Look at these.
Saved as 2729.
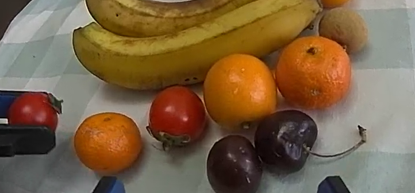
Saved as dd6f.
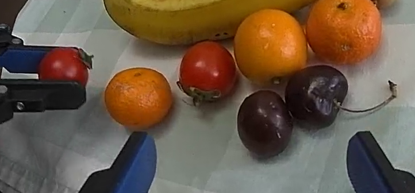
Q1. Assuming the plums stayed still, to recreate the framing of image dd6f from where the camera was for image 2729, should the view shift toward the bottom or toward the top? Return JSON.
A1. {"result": "toward the bottom"}

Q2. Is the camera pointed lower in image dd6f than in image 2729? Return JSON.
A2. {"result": "yes"}

